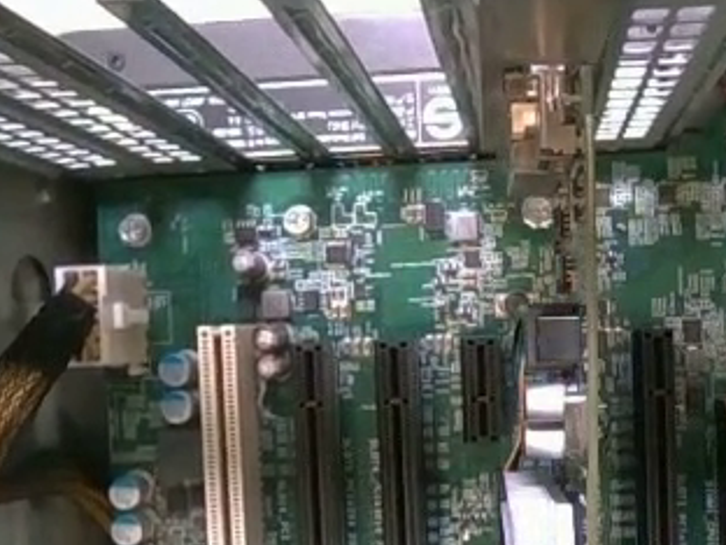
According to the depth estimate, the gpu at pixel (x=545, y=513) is 0.142 m from the camera.
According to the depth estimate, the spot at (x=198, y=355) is 0.231 m from the camera.
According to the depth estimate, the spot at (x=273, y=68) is 0.160 m from the camera.
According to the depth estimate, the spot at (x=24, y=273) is 0.221 m from the camera.
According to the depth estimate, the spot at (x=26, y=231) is 0.223 m from the camera.
